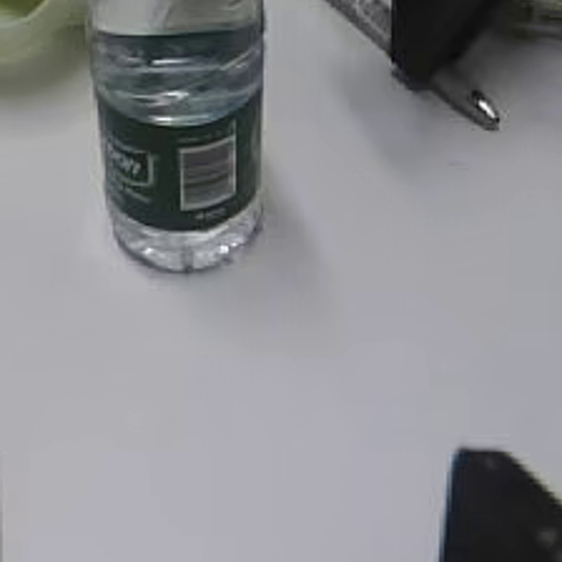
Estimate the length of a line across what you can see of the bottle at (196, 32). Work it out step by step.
Real size ≈ 5.5 cm
Opposite edges: (89, 32), (262, 32)
Size in pixels = 262 - 89 = 173 px
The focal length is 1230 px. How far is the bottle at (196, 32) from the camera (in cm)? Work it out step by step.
Depth = focal length · real size / size in pixels = 1230 · 5.5 / 173 = 39.1 cm
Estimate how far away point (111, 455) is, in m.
0.40
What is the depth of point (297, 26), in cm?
54.9
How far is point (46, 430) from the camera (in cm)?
40.8
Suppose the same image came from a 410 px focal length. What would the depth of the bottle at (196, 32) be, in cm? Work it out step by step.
Depth = focal length · real size / size in pixels = 410 · 5.5 / 173 = 13.0 cm
